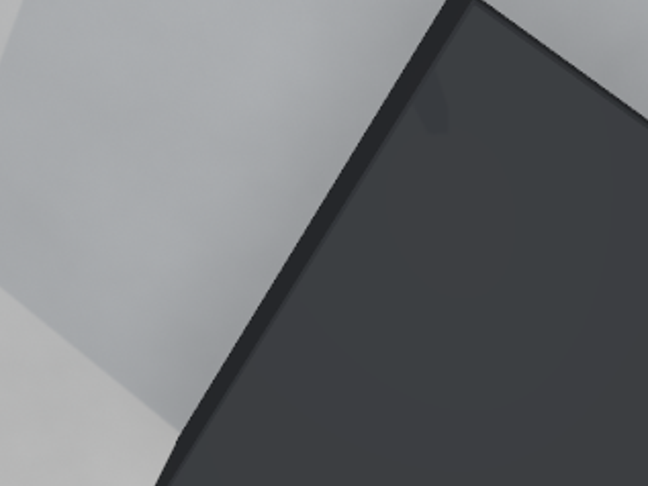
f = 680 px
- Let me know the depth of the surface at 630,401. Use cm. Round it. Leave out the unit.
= 17
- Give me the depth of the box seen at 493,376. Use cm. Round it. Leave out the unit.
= 17
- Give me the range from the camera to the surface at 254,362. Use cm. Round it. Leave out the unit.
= 17
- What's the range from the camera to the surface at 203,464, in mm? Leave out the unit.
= 190
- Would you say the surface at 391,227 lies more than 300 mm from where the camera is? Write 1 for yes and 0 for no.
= 0
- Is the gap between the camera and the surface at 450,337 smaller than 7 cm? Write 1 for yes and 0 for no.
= 0
